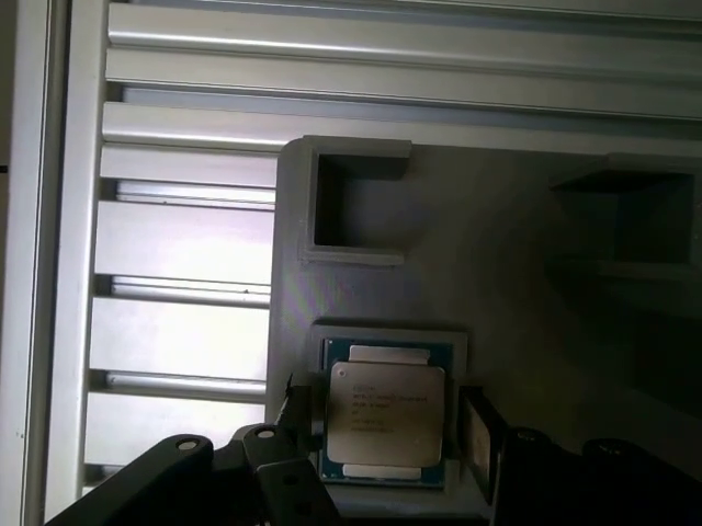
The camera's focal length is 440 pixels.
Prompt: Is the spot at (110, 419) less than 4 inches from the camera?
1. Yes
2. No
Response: 2. No

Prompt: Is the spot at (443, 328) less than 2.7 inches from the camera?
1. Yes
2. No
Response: 2. No

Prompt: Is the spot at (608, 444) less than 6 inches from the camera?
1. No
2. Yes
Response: 2. Yes

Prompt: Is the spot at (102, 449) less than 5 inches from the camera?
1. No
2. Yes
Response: 1. No

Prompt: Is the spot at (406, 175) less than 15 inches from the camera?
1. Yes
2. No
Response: 1. Yes

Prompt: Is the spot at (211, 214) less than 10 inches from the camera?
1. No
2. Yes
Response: 2. Yes

